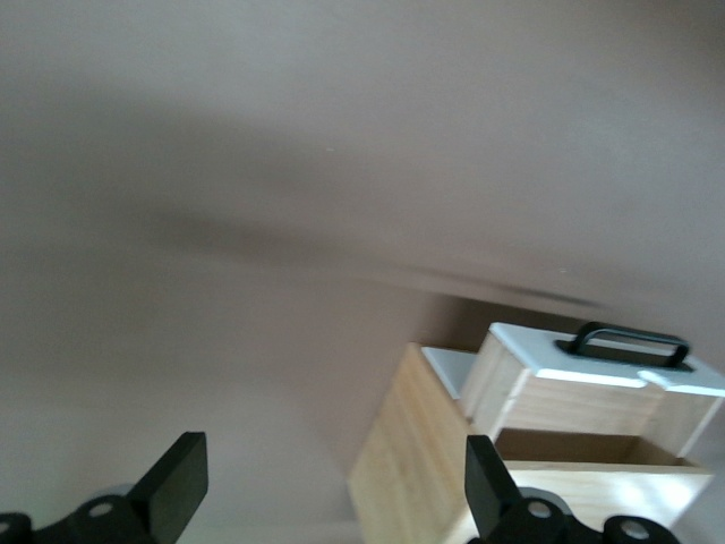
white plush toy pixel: Not found
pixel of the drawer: (565, 392)
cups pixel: Not found
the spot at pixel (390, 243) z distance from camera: 0.50 m
